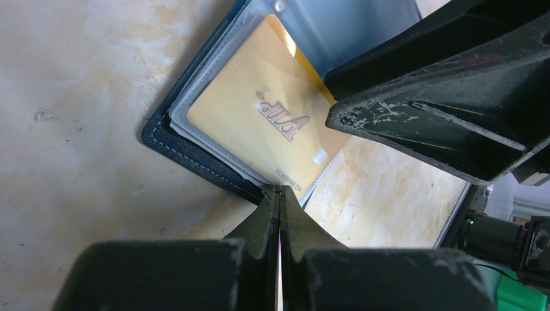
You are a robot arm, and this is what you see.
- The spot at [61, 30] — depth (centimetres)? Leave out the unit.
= 8.7
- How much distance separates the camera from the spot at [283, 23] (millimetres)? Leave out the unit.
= 131
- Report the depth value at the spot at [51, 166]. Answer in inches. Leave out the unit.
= 3.6
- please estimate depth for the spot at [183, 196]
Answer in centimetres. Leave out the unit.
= 12.2
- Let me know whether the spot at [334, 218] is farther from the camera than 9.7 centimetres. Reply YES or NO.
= YES.
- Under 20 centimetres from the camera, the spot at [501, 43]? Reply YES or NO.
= YES.
